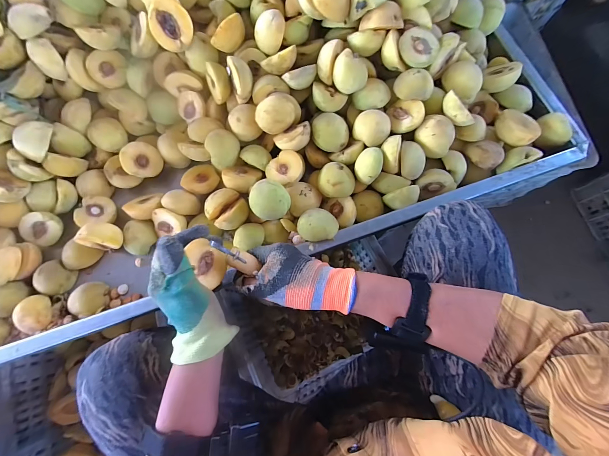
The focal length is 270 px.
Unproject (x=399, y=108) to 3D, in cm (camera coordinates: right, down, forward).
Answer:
(15.7, -19.7, 45.2)

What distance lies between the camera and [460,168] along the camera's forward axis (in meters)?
0.45

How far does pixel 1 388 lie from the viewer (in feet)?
1.78

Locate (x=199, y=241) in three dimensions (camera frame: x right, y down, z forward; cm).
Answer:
(-12.5, 1.7, 32.7)

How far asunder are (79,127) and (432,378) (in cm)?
67.4

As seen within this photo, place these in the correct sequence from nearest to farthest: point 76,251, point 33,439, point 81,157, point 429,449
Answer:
point 429,449 → point 76,251 → point 81,157 → point 33,439

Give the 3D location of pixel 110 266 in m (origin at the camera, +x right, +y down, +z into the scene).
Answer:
(-0.327, 0.065, 0.463)

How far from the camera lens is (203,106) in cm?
48.6

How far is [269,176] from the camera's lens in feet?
1.46

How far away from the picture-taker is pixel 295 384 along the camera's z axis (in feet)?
2.15

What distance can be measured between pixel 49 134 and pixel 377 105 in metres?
0.53

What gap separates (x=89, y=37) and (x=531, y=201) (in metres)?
1.29

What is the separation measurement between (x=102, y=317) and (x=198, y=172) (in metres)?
0.26

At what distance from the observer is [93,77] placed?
45.9cm

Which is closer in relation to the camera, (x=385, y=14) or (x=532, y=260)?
(x=385, y=14)

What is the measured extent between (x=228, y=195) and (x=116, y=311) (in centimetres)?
22.6

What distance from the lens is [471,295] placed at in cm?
28.7

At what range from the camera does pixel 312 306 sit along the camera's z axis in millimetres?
297

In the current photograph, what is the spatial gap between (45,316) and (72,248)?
0.10 meters

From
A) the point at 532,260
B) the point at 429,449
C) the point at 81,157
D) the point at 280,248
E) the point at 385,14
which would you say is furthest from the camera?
the point at 532,260

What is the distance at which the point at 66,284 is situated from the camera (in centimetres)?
43.9

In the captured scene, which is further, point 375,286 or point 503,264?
point 503,264

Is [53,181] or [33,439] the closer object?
[53,181]
